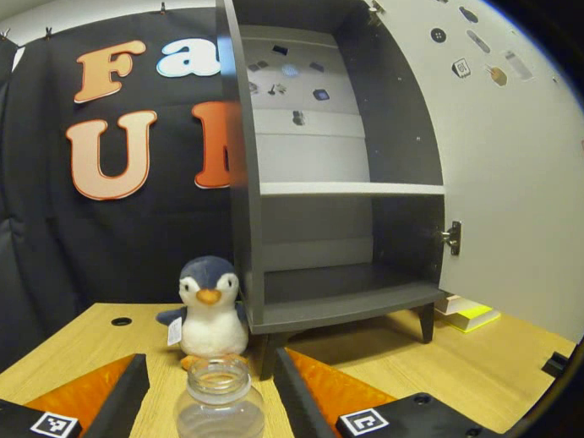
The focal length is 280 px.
Find the depth of the point at (166, 364).

Approximately 15.9 inches.

What's the depth to the point at (8, 103)?

Approximately 19.1 inches.

Report the point-to-point distance between the point at (108, 103) and the point at (166, 177).

Approximately 15.7 inches.

